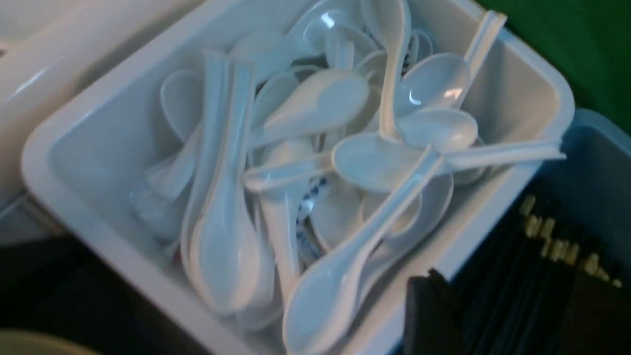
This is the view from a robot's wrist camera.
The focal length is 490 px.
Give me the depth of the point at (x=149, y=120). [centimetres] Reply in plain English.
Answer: Roughly 30.1 centimeters.
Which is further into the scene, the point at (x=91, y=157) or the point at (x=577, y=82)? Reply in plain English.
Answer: The farther one is the point at (x=577, y=82).
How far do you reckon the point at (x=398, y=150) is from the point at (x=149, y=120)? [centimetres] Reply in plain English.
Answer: approx 15.2 centimeters
